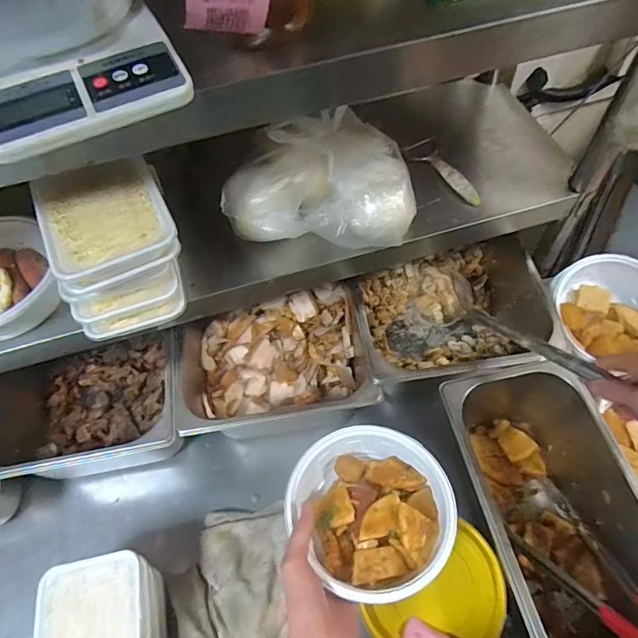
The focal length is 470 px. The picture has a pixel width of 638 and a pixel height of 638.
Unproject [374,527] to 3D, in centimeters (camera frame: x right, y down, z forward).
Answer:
(5.7, 21.5, 48.8)

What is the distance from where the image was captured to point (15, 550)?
26.89 inches

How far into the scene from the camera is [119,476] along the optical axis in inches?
28.17

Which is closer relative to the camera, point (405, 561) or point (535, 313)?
point (405, 561)

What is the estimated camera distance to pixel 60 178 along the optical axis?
0.490 m

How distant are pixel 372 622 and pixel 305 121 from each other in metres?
0.587

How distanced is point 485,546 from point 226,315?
48.7 cm

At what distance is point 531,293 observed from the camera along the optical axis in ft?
2.295

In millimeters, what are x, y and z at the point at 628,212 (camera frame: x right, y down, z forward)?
(702, -241, 1074)

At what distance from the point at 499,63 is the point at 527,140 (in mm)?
229

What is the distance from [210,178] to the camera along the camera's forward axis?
0.650 metres

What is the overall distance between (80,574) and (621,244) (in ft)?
4.099

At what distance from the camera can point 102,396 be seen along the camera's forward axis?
774mm

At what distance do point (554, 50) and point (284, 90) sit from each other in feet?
1.476

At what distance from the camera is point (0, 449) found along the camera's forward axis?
652 mm

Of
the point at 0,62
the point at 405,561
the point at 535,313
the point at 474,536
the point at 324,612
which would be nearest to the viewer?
the point at 0,62

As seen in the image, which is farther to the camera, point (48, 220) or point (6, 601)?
point (6, 601)

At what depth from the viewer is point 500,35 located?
0.811 metres

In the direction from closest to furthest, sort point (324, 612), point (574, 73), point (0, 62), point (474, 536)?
point (0, 62)
point (324, 612)
point (474, 536)
point (574, 73)

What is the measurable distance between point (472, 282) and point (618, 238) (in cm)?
56.1

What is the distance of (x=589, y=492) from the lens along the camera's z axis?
0.611 m

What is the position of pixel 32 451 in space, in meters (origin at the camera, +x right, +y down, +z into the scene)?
(-0.427, 0.197, 0.704)

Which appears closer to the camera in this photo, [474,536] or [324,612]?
[324,612]
